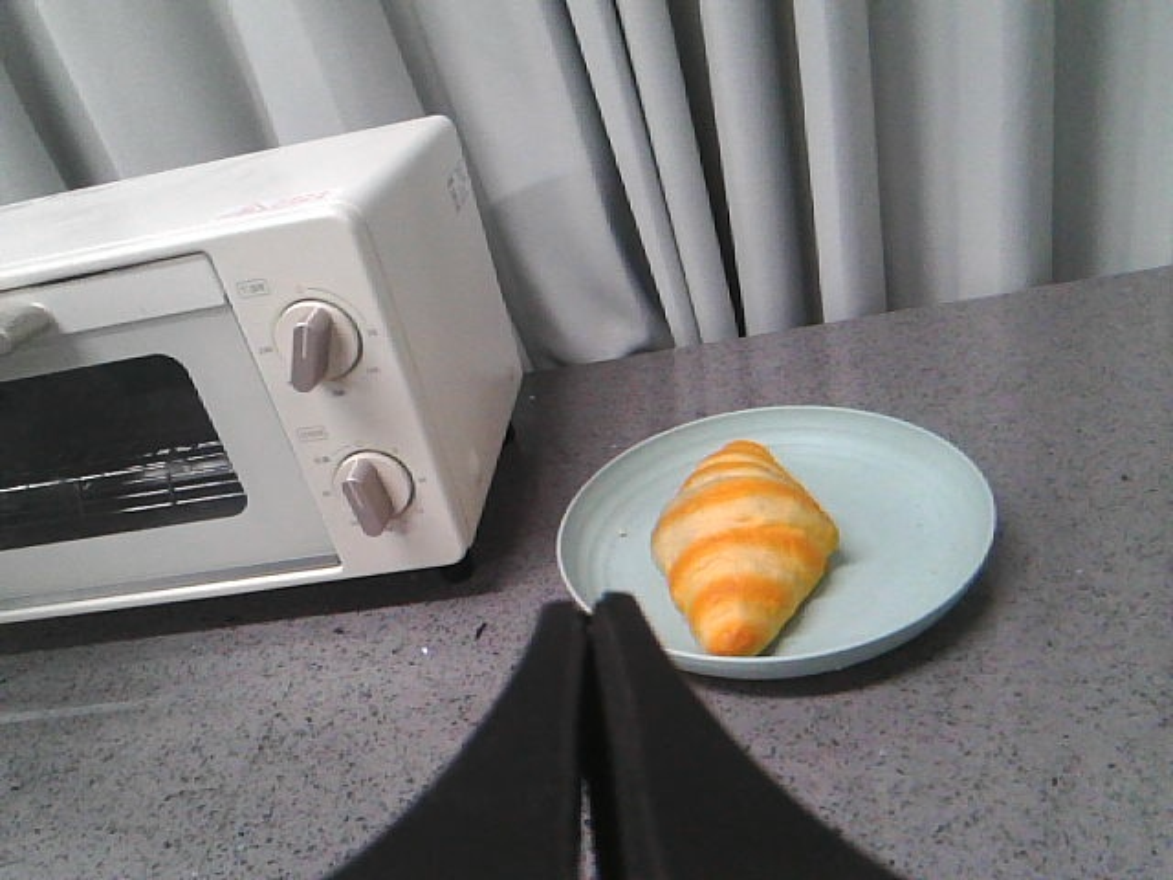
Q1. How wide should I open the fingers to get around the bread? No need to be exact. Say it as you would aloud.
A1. three inches

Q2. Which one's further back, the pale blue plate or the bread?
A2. the pale blue plate

